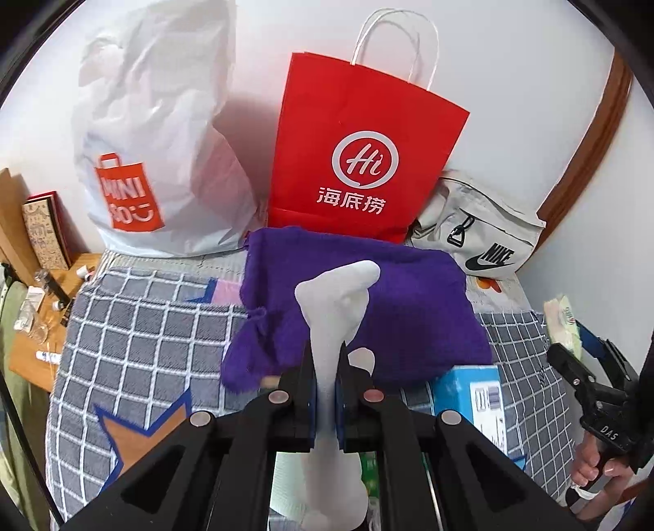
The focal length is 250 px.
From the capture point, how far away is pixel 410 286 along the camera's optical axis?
1.266 ft

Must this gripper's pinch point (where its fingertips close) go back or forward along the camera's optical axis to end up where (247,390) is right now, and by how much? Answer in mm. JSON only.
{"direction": "forward", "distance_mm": 110}

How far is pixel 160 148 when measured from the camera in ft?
0.545

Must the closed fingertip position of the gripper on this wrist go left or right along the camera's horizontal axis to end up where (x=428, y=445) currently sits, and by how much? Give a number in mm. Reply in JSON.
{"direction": "right", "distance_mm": 33}

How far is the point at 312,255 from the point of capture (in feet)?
1.185

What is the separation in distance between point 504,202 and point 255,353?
1.585 ft

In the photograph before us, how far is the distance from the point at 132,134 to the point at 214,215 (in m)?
0.145

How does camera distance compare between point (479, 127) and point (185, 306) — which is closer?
point (185, 306)

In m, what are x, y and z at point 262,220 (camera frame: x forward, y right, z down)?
(0.387, -0.097, -0.102)

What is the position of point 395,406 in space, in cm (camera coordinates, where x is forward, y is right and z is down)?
(6.9, 2.2, 3.8)

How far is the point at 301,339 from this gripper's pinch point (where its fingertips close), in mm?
169

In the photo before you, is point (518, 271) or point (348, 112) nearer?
point (348, 112)

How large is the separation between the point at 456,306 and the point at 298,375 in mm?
359

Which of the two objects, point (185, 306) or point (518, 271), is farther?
point (518, 271)

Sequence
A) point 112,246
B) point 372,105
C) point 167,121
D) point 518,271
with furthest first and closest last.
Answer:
point 518,271, point 112,246, point 372,105, point 167,121

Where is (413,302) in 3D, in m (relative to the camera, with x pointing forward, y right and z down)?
(0.370, 0.140, 0.028)

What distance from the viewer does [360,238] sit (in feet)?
1.235

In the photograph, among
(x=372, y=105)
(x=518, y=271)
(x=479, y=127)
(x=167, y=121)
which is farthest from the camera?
(x=518, y=271)

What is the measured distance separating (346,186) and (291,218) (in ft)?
0.320

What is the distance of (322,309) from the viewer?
127 mm

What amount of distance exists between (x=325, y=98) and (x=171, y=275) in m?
0.294

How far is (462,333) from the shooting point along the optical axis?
13.48 inches

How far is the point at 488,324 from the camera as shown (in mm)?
392

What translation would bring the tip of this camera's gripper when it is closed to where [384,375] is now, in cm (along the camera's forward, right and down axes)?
(12.8, 6.7, 6.7)

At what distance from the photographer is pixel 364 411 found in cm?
7.2

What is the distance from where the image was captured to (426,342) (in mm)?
333

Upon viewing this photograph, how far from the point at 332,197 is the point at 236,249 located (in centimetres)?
15.7
